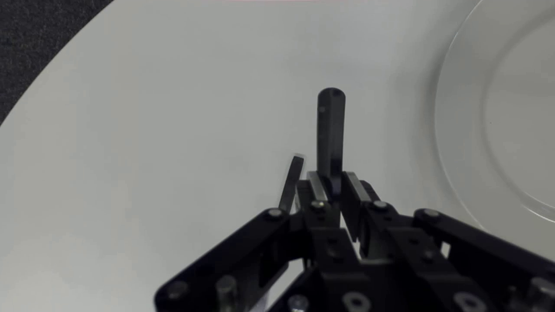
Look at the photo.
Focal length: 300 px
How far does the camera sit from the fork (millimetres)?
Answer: Approximately 165 mm
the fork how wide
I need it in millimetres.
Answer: Approximately 15 mm
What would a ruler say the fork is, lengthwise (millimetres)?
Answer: Approximately 51 mm
